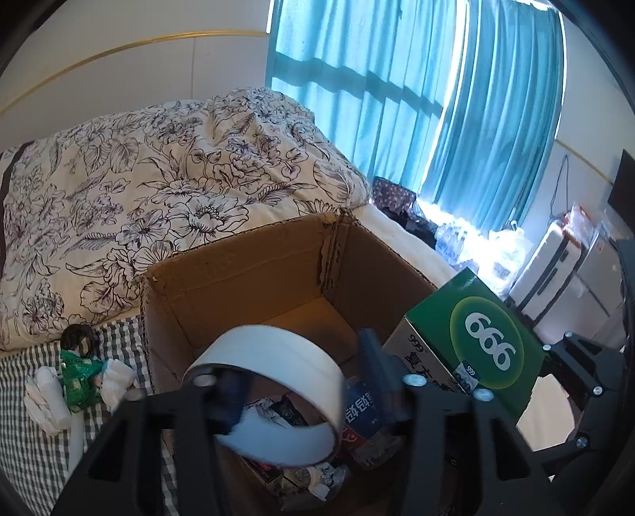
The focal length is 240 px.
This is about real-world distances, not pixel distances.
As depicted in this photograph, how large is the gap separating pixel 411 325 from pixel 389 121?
5.763 feet

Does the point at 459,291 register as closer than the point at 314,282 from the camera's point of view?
Yes

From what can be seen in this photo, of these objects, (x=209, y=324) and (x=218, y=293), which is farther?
(x=209, y=324)

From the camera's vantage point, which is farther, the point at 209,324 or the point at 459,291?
the point at 209,324

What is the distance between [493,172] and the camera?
140.3 cm

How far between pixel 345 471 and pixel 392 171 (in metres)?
2.001

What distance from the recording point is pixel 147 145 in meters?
0.410

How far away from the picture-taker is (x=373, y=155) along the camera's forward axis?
151.8cm

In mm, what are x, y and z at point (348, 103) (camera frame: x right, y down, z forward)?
(240, -993, 1172)

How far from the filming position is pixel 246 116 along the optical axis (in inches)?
18.35

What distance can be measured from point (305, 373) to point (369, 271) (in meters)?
0.195

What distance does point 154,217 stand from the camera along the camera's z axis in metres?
0.351

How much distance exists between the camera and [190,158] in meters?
0.422

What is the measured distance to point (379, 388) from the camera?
0.074 metres

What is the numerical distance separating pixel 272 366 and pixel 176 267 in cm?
15.9

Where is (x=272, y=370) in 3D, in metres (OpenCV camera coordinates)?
(-0.013, 0.035, 0.083)

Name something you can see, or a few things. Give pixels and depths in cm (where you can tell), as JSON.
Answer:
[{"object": "open cardboard box", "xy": [237, 258], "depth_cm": 23.4}, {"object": "green packet", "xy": [79, 381]}, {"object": "carton", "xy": [476, 337], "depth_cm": 10.5}, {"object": "white tape roll", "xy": [277, 349], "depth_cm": 9.2}, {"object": "blue-labelled bottle", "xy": [361, 413], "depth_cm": 19.0}, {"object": "floral quilt", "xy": [158, 178], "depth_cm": 40.6}]

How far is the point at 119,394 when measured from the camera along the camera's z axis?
0.203 meters
